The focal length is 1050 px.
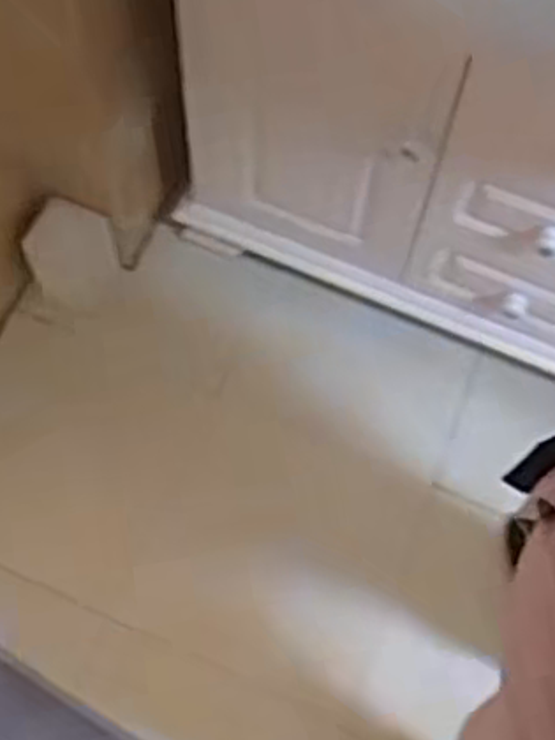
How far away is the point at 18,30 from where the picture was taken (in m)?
1.11

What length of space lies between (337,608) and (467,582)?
0.16 meters

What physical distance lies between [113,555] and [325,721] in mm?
318

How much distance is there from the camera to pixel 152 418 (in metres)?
1.44

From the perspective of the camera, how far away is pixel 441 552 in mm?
1358

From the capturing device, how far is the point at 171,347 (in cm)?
146.1

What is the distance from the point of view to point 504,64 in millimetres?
900

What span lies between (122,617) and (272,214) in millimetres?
521

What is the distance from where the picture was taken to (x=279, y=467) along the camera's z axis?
1424 millimetres

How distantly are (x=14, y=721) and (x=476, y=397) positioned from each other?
26.62 inches

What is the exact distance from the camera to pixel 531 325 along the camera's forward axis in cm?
131.6

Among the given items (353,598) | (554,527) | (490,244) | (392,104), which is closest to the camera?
(554,527)

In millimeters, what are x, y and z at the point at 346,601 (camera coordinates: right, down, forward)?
(83, 275, 1335)

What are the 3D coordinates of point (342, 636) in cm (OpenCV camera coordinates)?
(7.7, 30.9, 131.0)

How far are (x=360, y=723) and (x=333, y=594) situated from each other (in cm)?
14.8

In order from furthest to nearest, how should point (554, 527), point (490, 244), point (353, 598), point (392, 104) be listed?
point (353, 598) > point (490, 244) > point (392, 104) > point (554, 527)

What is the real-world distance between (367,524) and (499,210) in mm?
470

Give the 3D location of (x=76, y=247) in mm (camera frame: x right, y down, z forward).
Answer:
(-271, -166, 1408)

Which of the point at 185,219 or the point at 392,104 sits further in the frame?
the point at 185,219

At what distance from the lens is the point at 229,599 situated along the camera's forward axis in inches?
52.70

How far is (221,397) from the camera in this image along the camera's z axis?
145.5cm

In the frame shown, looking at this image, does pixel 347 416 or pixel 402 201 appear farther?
pixel 347 416

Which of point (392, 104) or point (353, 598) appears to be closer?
point (392, 104)
